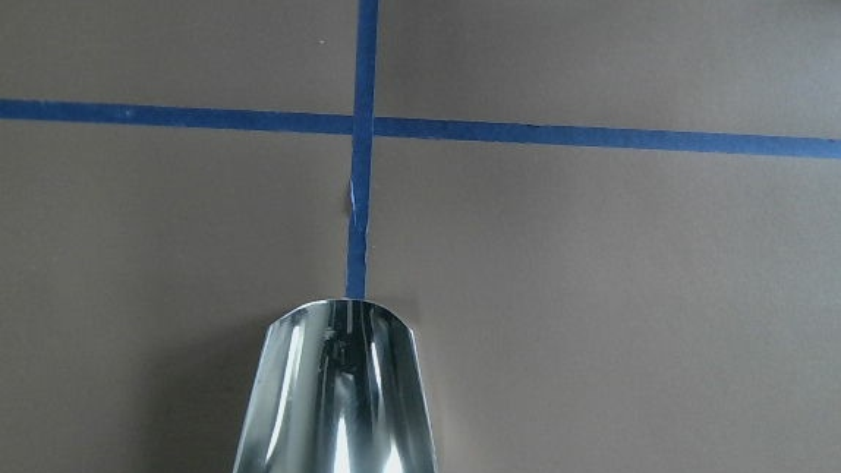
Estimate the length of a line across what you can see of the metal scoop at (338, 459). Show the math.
Actual size ≈ 9.3 cm
Opposite edges: (236, 459), (434, 459)
Size in the image = 434 − 236 = 198 px
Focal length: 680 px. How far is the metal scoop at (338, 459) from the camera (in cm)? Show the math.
Depth = focal length × actual size / size in the image = 680 × 9.3 / 198 = 31.9 cm
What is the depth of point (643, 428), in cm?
35.7
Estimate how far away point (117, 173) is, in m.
0.344
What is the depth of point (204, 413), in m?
0.347
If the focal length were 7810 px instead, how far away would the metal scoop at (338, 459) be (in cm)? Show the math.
Depth = focal length × actual size / size in the image = 7810 × 9.3 / 198 = 366.8 cm
